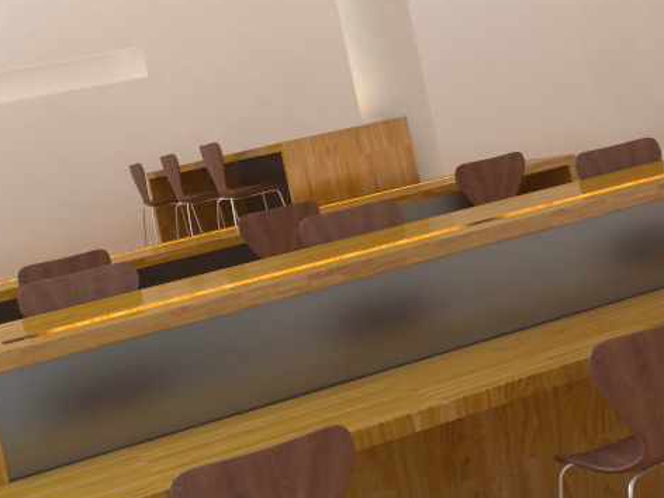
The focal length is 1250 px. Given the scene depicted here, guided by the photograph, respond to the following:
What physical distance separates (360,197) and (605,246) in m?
3.03

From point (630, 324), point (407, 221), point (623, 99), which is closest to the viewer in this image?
point (630, 324)

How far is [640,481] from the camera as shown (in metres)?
3.72

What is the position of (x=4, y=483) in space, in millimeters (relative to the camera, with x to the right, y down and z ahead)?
(-794, 565, 3088)

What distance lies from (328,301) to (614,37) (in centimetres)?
514

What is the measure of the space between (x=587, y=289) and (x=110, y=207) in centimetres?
682

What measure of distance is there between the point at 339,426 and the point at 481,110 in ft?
24.4

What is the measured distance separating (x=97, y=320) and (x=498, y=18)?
639cm

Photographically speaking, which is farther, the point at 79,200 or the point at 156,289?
the point at 79,200

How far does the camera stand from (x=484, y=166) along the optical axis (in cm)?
598

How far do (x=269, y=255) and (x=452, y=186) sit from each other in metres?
1.13

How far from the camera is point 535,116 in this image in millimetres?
9070

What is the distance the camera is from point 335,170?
6.81 m

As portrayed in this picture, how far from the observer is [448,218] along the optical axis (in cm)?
415

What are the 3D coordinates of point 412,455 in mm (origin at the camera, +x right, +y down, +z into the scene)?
(220, 558, 3450)

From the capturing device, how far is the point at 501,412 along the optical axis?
3.55 metres

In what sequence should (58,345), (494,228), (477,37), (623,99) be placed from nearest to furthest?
(58,345)
(494,228)
(623,99)
(477,37)

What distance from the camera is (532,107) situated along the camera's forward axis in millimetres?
9082

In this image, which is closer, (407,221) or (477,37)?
(407,221)

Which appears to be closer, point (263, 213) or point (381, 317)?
point (381, 317)

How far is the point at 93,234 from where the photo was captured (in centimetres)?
998

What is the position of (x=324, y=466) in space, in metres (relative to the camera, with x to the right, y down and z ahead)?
(-0.02, 0.43, 2.55)

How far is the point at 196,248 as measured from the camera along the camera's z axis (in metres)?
5.72
